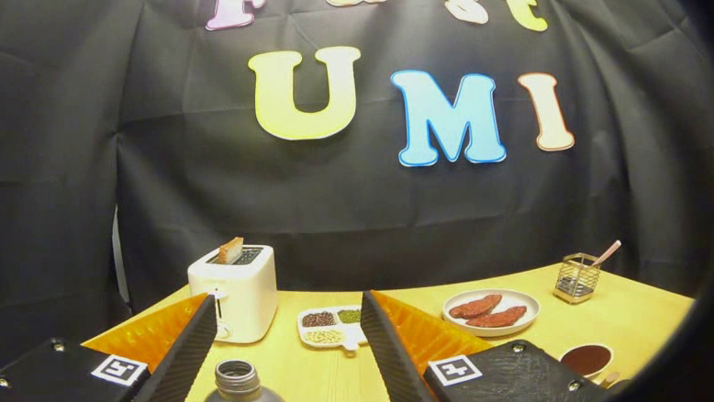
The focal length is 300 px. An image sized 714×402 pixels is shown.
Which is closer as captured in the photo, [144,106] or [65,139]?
[65,139]

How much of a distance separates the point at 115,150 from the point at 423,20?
1.03 m

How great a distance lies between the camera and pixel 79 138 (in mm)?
530

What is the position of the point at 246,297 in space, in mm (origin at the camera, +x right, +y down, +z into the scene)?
(-149, 161, 385)

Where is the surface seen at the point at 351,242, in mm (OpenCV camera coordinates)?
(-12, 118, 736)

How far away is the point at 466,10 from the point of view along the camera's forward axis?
0.74 m

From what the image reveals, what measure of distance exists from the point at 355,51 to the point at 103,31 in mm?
795

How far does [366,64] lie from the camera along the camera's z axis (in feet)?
2.38

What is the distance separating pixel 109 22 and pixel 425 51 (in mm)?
994

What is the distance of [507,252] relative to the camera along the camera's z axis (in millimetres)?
769

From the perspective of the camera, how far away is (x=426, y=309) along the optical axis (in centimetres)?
55.2

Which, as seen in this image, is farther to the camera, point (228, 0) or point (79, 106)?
point (228, 0)

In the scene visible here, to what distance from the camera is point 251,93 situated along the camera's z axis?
2.313ft

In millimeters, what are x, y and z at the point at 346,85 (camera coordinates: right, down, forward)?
(-17, -337, 721)

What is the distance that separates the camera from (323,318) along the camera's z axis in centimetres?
50.4

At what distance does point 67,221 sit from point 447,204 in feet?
3.27

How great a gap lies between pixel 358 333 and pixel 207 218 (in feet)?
1.69

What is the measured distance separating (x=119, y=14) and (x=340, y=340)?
120.7 centimetres

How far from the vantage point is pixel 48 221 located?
0.44 meters

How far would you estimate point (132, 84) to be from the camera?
671mm
